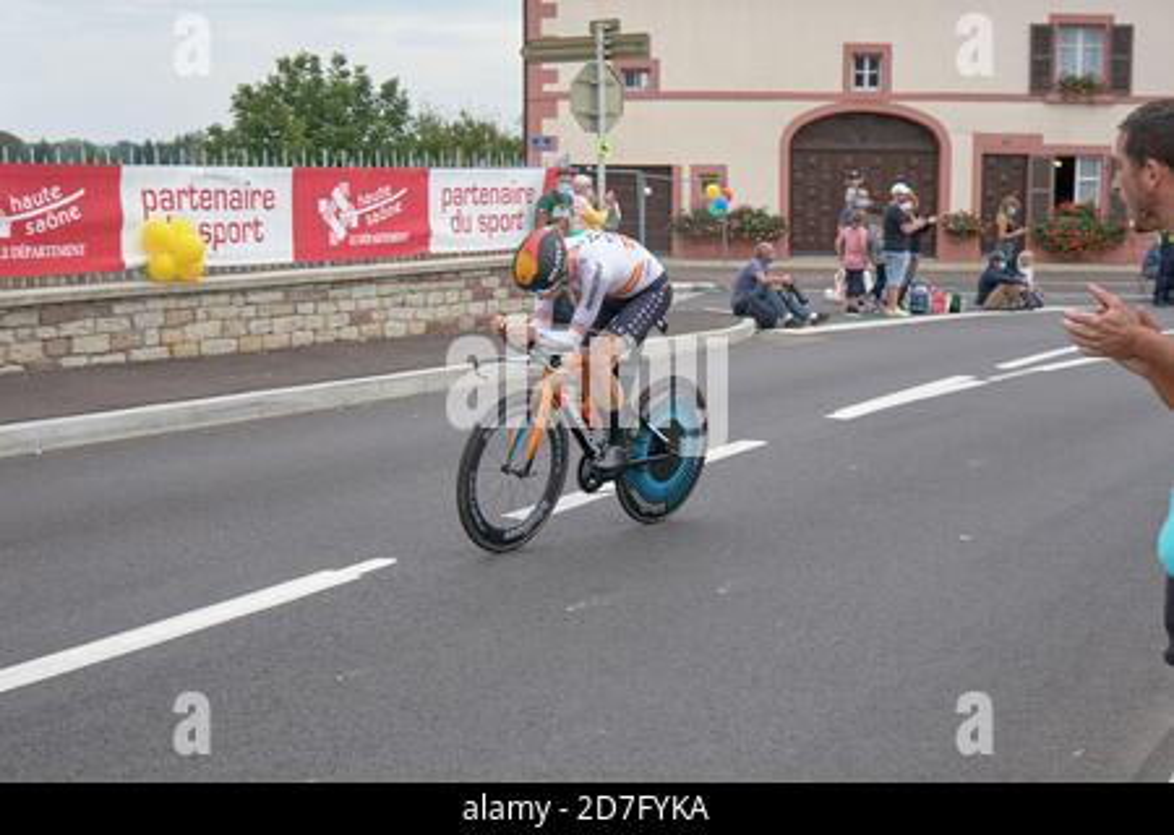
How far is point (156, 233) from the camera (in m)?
14.312
